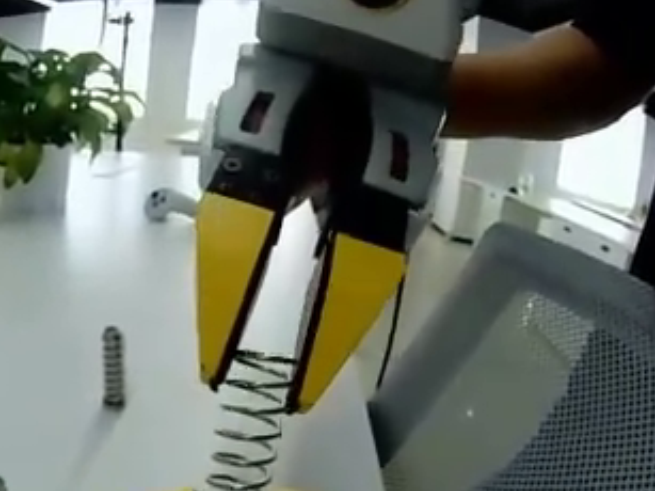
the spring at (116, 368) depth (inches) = 10.0
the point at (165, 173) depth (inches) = 51.1
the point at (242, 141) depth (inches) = 5.2
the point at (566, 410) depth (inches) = 8.2
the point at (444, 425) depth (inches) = 11.1
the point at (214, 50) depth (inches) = 191.6
